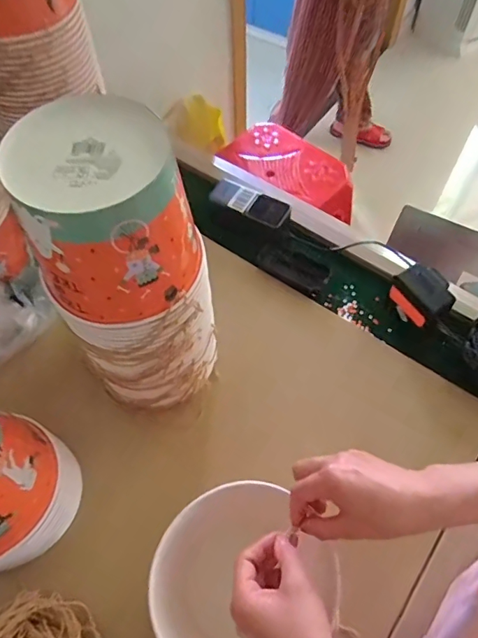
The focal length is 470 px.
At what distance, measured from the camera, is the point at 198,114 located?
4.018 feet

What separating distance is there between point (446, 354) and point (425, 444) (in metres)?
0.127

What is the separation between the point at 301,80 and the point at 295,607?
172.7 centimetres

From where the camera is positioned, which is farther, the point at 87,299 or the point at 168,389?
the point at 168,389

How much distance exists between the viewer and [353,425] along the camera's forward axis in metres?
0.600

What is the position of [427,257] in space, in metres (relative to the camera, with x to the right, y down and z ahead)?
(0.493, -0.160, 1.225)

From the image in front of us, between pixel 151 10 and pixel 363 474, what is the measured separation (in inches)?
54.61

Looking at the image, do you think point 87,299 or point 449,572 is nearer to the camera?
point 87,299

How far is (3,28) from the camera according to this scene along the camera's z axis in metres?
0.527

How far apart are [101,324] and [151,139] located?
0.170 m

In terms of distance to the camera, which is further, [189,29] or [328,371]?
[189,29]

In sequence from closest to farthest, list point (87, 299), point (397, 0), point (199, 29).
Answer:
point (87, 299) → point (199, 29) → point (397, 0)

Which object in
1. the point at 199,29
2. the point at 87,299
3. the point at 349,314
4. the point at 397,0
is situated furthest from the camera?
the point at 397,0

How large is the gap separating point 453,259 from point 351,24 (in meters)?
0.822

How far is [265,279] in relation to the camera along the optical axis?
705mm

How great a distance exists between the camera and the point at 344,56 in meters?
1.565

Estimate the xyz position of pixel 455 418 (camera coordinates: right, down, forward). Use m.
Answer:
(0.265, 0.122, 0.569)

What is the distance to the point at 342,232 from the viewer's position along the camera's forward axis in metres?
0.775

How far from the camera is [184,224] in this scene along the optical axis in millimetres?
403

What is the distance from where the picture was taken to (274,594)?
0.350 metres

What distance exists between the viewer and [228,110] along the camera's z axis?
1.563 metres

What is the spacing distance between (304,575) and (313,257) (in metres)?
0.471

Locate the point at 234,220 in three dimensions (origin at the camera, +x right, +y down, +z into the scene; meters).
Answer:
(-0.007, -0.154, 0.738)
